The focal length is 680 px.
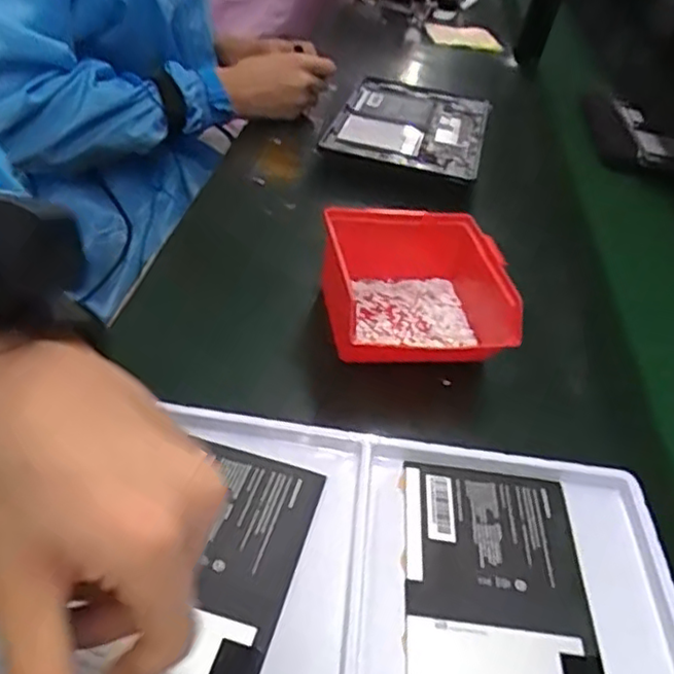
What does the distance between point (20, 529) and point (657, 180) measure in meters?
0.935

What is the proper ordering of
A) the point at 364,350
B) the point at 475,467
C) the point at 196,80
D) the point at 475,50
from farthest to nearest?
the point at 475,50, the point at 196,80, the point at 364,350, the point at 475,467

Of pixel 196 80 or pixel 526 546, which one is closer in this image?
pixel 526 546

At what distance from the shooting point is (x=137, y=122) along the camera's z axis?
715 millimetres

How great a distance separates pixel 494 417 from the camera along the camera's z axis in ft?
1.533

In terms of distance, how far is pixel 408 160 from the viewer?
2.346 feet

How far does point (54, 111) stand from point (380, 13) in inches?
35.39

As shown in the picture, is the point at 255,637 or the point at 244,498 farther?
the point at 244,498

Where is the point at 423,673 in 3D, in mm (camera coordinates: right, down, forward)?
(38, 150, 301)

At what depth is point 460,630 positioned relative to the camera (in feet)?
1.042

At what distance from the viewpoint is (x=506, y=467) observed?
40.0cm

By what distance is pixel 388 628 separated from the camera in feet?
1.035

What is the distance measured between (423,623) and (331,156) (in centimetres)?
50.2

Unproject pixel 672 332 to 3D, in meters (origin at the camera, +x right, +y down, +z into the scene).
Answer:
(0.597, -0.007, 1.207)

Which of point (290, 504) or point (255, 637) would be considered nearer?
point (255, 637)

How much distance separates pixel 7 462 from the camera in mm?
223

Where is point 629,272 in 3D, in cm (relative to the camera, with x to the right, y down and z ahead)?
(48.5, -10.8, 112.7)

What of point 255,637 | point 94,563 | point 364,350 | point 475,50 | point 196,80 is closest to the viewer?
point 94,563

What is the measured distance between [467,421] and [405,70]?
0.925m

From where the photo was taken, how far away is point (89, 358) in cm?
25.8

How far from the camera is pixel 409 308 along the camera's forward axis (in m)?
0.536

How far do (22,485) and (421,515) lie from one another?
0.714ft

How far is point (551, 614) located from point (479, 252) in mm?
275
